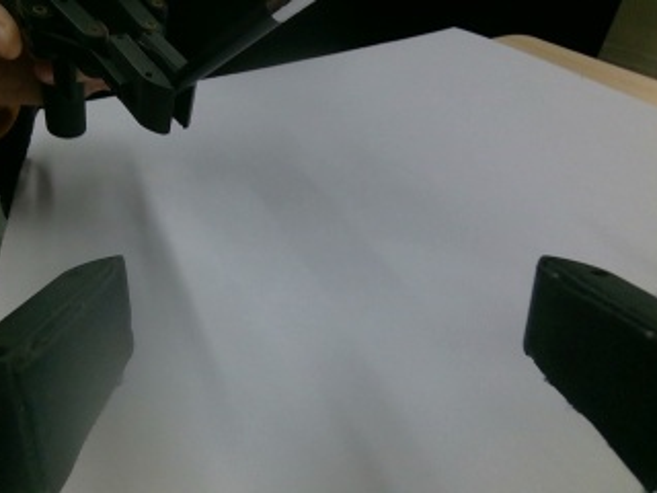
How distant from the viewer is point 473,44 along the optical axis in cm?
51.3

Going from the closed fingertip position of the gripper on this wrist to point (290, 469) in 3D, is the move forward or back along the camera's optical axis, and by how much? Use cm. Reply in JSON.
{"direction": "forward", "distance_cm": 5.7}

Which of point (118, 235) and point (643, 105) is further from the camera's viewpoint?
point (643, 105)

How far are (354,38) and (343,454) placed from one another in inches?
31.55

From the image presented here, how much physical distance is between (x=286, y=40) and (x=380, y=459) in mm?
740

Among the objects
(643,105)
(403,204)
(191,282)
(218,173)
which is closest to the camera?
(191,282)

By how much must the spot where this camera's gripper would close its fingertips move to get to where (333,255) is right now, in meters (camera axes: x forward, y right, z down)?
(0.147, 0.004, -0.001)

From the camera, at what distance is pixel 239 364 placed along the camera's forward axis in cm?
20.5

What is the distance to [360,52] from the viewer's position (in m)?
0.516

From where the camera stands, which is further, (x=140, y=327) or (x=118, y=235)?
(x=118, y=235)

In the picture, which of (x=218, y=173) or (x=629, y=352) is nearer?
(x=629, y=352)

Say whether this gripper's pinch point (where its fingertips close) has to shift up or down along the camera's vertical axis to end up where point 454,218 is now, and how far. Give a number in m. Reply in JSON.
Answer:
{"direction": "up", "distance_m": 0.023}

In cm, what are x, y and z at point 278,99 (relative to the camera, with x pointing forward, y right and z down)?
(42.9, -5.0, -14.2)

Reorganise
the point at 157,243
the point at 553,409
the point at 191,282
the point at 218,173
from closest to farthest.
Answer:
1. the point at 553,409
2. the point at 191,282
3. the point at 157,243
4. the point at 218,173

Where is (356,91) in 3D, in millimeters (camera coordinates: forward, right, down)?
(433, 26, -150)

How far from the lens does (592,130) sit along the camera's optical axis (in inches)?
14.03

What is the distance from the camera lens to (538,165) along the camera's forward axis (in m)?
0.323

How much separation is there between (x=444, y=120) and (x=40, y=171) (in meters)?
0.337

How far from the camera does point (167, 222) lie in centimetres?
28.8

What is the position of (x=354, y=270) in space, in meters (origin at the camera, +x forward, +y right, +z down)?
(0.251, 0.014, 0.013)

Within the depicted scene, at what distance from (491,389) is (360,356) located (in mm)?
57

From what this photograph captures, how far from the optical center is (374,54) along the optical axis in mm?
509

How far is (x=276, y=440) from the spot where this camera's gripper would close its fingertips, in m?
0.099

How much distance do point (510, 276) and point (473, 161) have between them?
0.378 ft

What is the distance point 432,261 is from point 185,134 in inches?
9.71

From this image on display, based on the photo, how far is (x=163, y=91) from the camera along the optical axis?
0.170 meters

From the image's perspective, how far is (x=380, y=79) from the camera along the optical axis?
0.453 meters
